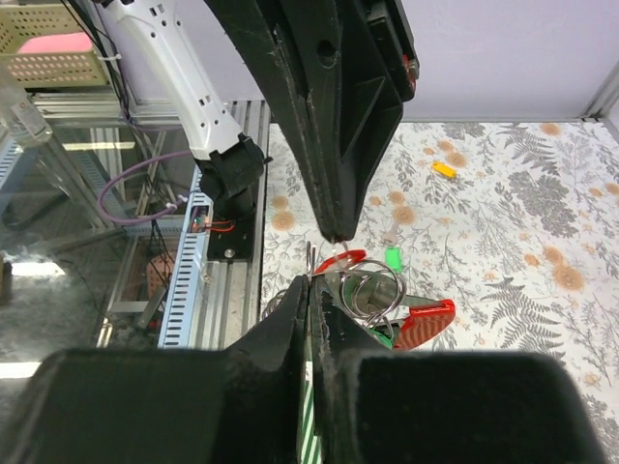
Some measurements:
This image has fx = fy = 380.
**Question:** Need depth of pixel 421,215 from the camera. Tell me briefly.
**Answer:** Pixel 421,215 sits 64 cm from the camera.

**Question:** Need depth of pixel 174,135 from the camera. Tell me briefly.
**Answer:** Pixel 174,135 sits 75 cm from the camera.

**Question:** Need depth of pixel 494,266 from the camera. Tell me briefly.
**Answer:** Pixel 494,266 sits 58 cm from the camera.

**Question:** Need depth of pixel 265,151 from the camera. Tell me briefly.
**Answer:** Pixel 265,151 sits 72 cm from the camera.

